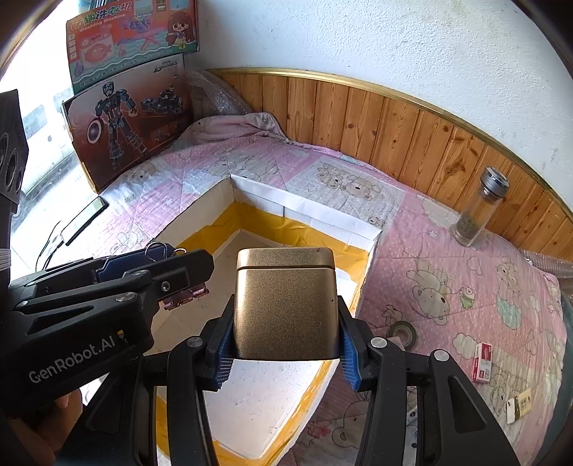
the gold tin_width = 45 mm
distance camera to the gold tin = 93 mm
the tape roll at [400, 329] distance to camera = 271 mm
